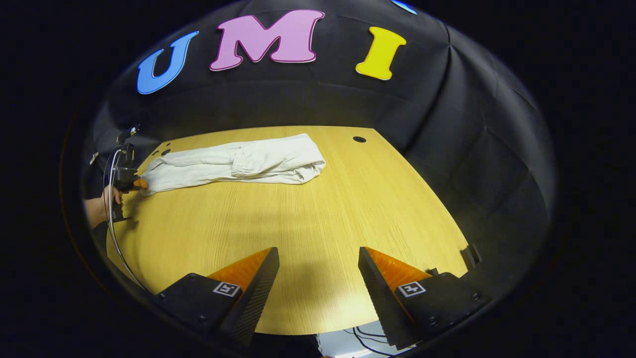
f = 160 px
<question>Do you think the table at x=298, y=219 or pixel x=299, y=173 is closer to the camera?</question>
<answer>The table at x=298, y=219</answer>
<question>From pixel x=299, y=173, how far is the table at x=298, y=219? Roughly is fine.</question>
<answer>Around 15 cm</answer>
<question>I want to know how far pixel x=308, y=215 is from pixel x=336, y=143. Roughly is fine.</question>
<answer>Around 36 cm</answer>
<question>Work out how far pixel x=304, y=267 is from the camera's viewpoint. Roughly is fine.</question>
<answer>Around 24 cm</answer>
<question>how far away is pixel x=219, y=86 from the camera in this shot
Roughly is fine.</question>
<answer>Around 38 cm</answer>
